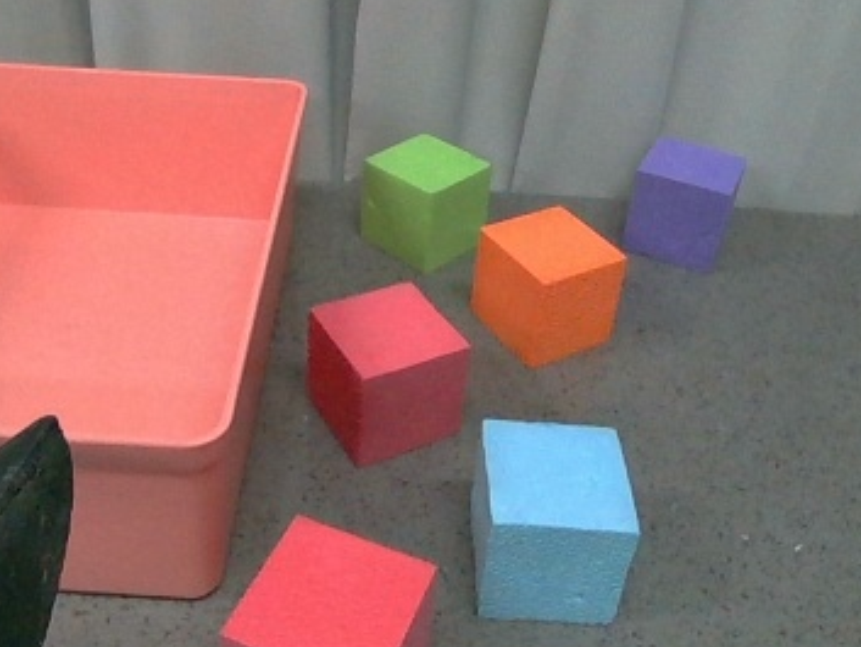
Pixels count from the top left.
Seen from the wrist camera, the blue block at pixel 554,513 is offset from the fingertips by 60 mm right.
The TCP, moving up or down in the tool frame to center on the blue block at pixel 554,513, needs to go 205 mm down.
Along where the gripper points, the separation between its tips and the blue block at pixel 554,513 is 210 mm.
